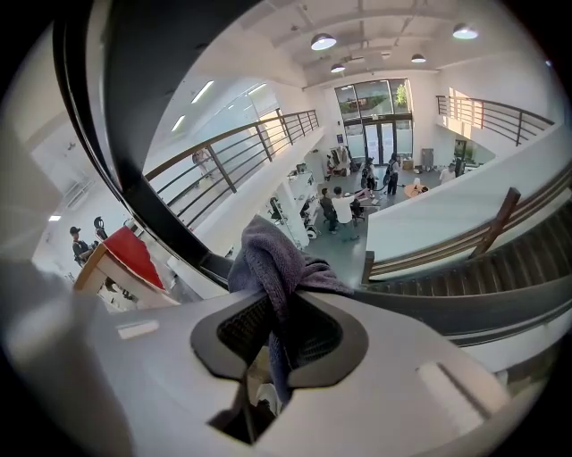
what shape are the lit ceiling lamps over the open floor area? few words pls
round, dome-like
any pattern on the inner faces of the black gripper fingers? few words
fine ridges or mesh
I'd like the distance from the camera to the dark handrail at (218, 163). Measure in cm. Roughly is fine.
162
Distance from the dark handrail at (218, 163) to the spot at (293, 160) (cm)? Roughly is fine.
204
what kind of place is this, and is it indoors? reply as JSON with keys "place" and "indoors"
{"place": "open two-level space with balconies and a staircase", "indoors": true}
